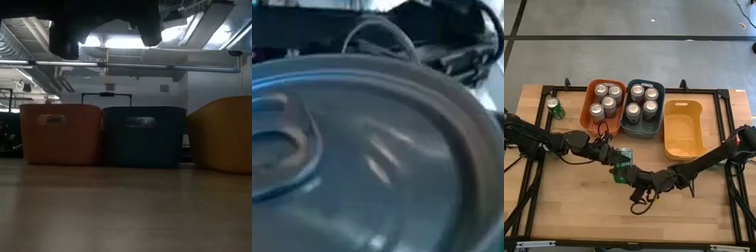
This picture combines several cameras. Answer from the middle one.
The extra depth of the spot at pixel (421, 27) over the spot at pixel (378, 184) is 43 cm.
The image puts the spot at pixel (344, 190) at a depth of 7 cm.
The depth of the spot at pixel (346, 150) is 7 cm.
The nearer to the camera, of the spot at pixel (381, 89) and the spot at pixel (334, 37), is the spot at pixel (381, 89).
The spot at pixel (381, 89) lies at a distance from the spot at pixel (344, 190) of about 2 cm.
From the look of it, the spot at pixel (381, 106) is 8 cm from the camera.
